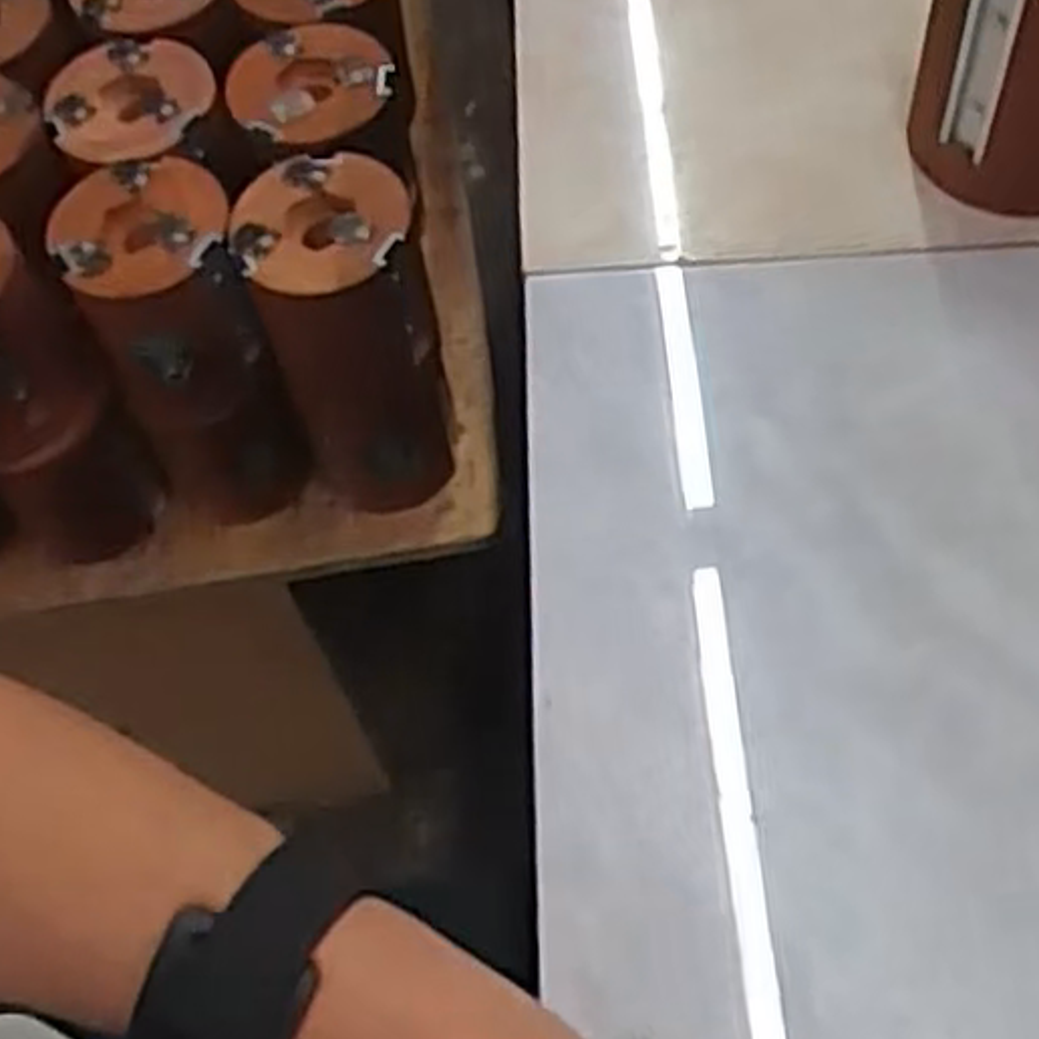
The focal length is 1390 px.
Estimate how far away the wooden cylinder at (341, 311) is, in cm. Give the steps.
Endpoints: (313, 156), (379, 514)
Physical size ≈ 17.8 cm
Size in the image = sqrt((379 - 313)^2 + (514 - 156)^2) = 364 px
Depth = focal length * physical size / size in the image = 1390 * 17.8 / 364 = 68.0 cm
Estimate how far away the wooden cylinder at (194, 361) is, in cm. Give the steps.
Endpoints: (99, 168), (281, 511)
Physical size ≈ 19.1 cm
Size in the image = sqrt((281 - 99)^2 + (511 - 168)^2) = 388 px
Depth = focal length * physical size / size in the image = 1390 * 19.1 / 388 = 68.4 cm
